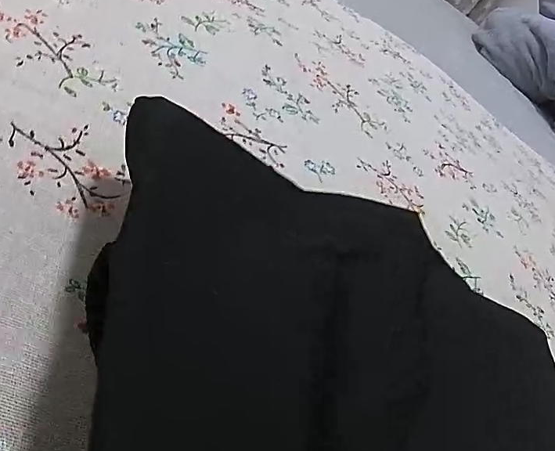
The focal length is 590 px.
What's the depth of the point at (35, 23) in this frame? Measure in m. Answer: 0.251 m.
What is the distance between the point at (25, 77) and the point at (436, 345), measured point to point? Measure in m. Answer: 0.197 m.
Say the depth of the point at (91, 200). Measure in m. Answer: 0.195 m.
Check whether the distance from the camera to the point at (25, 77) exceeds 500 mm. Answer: Nope.
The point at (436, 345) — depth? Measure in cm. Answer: 22.4 cm.
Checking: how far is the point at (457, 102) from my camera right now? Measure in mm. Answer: 589 mm.
